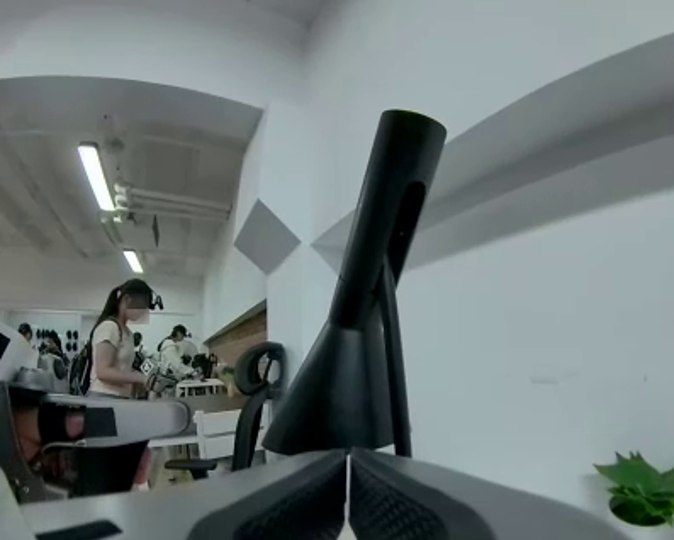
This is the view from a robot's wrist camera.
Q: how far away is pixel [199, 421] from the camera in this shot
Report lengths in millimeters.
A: 939 millimeters
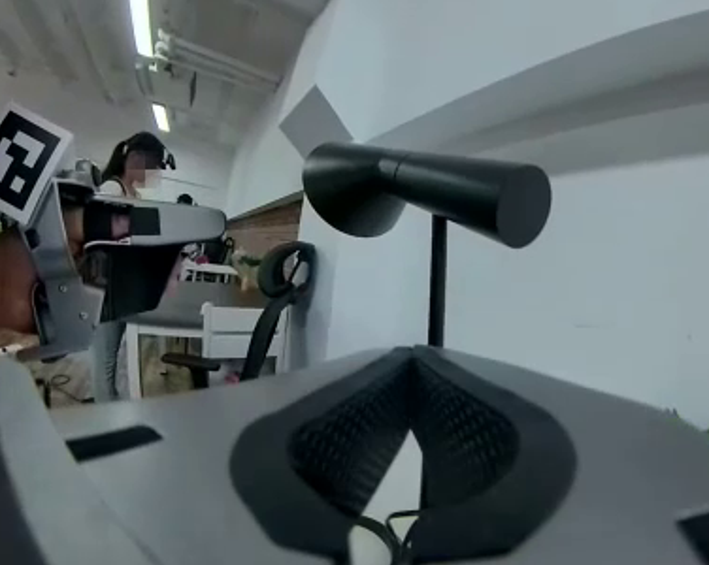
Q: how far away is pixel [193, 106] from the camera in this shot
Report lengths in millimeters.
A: 3440 millimeters
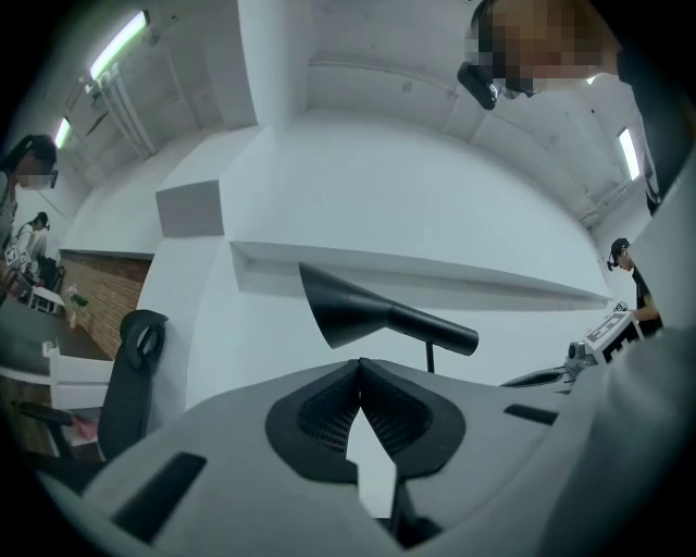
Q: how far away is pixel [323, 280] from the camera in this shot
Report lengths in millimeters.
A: 209 millimeters
